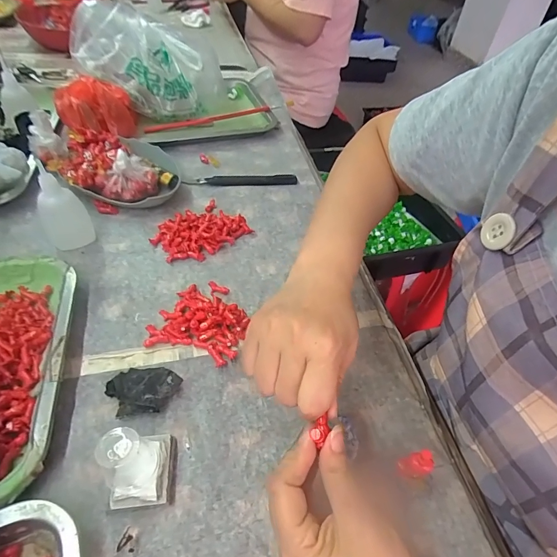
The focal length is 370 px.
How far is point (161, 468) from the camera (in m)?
0.261
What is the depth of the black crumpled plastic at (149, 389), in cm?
31.2
